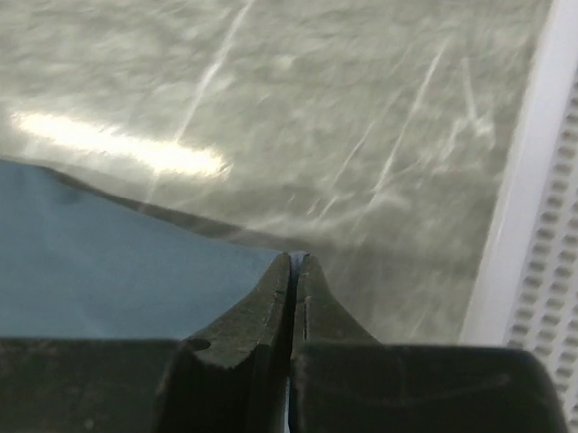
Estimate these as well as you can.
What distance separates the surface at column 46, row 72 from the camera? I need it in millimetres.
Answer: 257 millimetres
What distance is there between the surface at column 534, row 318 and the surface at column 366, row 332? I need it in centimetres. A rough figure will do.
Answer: 21 centimetres
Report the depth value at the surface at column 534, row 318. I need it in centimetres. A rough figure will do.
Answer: 24 centimetres
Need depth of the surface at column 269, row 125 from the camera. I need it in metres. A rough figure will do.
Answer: 0.25 metres
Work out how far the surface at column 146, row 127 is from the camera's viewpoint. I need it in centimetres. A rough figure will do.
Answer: 25 centimetres
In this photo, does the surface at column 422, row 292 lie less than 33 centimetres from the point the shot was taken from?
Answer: yes
